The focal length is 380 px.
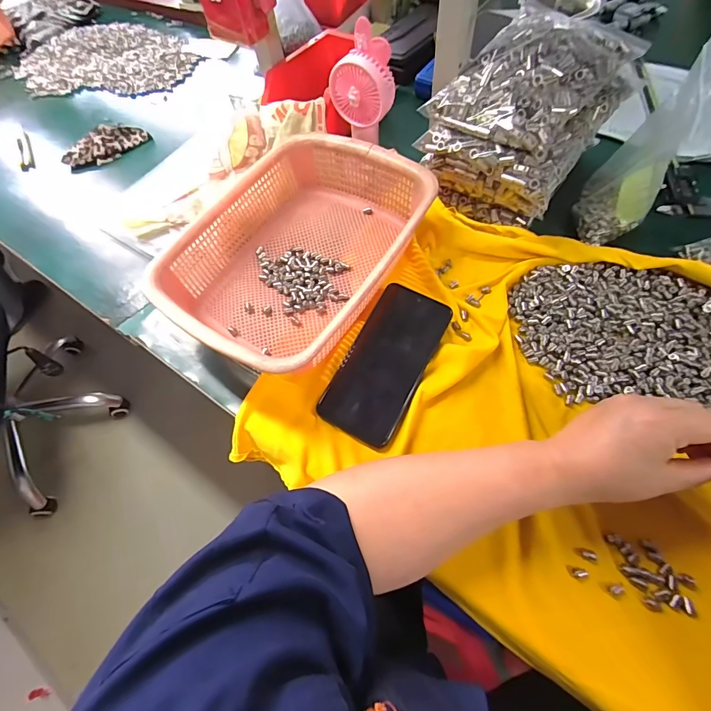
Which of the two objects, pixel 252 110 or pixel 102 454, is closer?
pixel 252 110

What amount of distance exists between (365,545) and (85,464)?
1251mm

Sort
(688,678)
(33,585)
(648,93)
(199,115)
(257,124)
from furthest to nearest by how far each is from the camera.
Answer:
(33,585), (199,115), (648,93), (257,124), (688,678)

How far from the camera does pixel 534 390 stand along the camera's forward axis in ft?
1.245

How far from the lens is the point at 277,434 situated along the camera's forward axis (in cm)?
36.6

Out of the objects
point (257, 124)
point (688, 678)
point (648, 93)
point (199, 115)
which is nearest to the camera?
point (688, 678)

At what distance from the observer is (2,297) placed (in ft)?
3.002

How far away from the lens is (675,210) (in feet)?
1.546

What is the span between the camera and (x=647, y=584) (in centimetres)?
29.8

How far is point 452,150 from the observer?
42.0cm

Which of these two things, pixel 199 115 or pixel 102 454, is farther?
pixel 102 454

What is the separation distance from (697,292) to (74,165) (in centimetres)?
88.4

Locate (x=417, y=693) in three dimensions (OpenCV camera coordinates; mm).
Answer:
(35, 191, 223)

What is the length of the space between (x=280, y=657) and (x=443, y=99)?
1.604ft

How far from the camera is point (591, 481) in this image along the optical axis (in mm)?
272

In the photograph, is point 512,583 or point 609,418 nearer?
point 609,418

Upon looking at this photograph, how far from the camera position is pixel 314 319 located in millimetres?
421

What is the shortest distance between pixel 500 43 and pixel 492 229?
207 mm

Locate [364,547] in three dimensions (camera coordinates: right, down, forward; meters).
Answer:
(0.006, 0.133, 0.270)

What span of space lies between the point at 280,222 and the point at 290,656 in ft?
1.481

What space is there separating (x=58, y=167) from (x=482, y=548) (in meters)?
0.820

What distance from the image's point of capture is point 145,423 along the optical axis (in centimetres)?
123.2

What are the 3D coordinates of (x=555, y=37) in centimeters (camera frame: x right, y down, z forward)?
(21.8, -34.8, 40.4)
